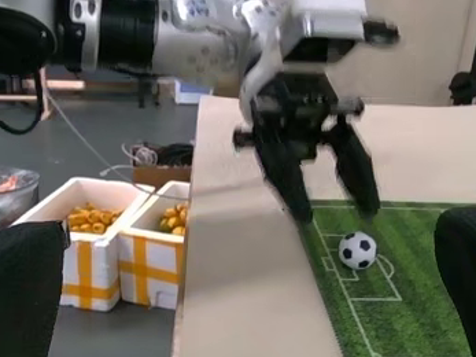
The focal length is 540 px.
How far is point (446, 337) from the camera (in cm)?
26.2
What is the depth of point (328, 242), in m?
0.35
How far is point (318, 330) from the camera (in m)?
0.27
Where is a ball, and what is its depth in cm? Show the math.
Position in the image: (358, 250)
Edges: (358, 231), (358, 269)
Size in the image = 269 - 231 = 38 px
Physical size ~ 2.2 cm
Distance = focal length * physical size / size in the image = 540 * 2.2 / 38 = 31.3 cm
